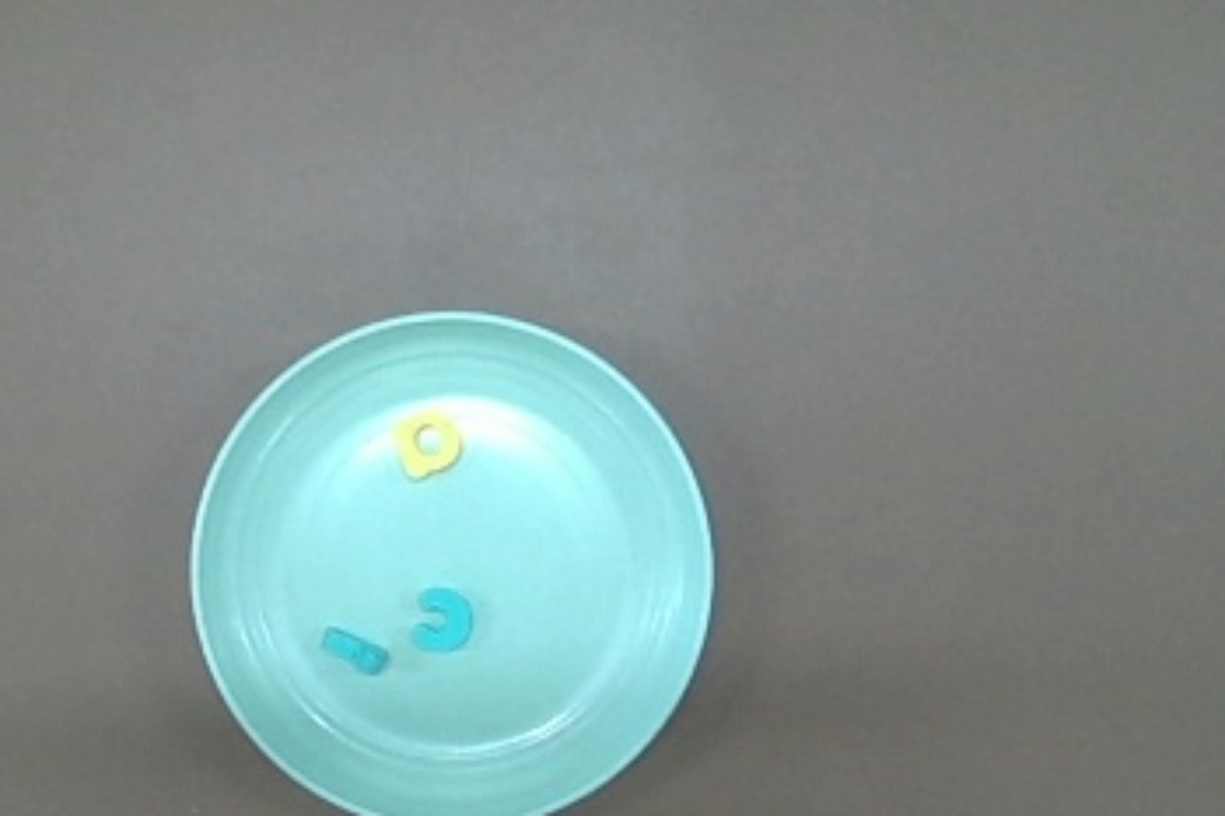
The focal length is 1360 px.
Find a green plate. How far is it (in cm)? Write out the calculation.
Position in the image: (470, 460)
Opposite edges: (194, 570), (712, 570)
Apparent size = 712 - 194 = 518 px
Actual size ~ 19.7 cm
Distance = focal length * actual size / apparent size = 1360 * 19.7 / 518 = 51.7 cm
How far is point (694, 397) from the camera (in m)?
0.533
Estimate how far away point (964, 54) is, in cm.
52.3
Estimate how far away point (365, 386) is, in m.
0.526
